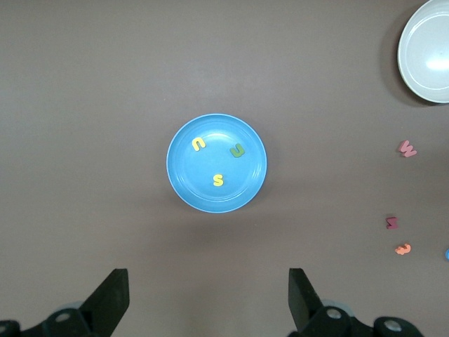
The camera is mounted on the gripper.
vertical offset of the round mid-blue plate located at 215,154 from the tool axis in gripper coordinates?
0.062m up
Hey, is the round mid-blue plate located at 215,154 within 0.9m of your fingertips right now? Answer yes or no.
Yes
